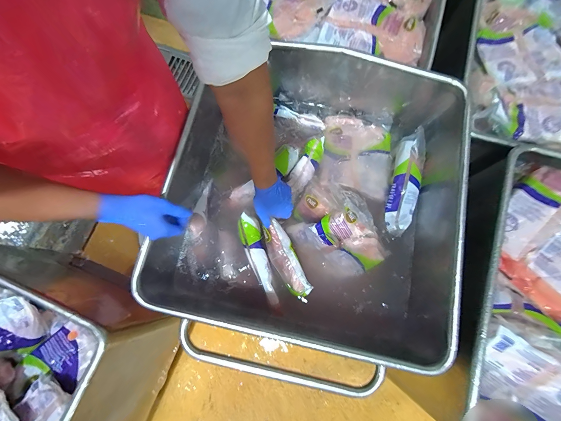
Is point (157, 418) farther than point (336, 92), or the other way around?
point (157, 418)

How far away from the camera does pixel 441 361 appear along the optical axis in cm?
49.9

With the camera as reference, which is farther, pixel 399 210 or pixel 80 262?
pixel 80 262

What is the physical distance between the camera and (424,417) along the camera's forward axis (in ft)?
3.42

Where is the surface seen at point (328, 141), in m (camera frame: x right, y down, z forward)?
(0.160, -0.233, 0.876)

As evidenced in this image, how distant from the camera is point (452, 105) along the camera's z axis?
0.70 meters

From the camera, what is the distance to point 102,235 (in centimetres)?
118.9

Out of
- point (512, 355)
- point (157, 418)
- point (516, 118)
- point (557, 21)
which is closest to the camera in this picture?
point (512, 355)

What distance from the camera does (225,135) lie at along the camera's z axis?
0.82m

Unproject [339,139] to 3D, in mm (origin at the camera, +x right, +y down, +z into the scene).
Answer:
(194, -236, 863)

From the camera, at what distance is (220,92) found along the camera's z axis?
0.36 m

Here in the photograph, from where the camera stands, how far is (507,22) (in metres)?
0.73

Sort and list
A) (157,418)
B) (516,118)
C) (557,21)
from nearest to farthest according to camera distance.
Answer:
1. (516,118)
2. (557,21)
3. (157,418)

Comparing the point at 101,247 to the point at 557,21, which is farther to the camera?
the point at 101,247

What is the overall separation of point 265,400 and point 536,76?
4.686ft

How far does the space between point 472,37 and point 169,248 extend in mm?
1016

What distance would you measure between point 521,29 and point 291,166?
0.75 metres

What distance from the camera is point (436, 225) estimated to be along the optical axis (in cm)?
70.1

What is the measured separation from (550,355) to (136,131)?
888 mm

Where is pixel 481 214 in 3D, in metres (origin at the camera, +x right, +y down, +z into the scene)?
(0.553, 0.011, 0.719)

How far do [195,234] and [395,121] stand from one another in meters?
0.72

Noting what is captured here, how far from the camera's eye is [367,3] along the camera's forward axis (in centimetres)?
77.8

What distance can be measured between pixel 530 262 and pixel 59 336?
52.74 inches
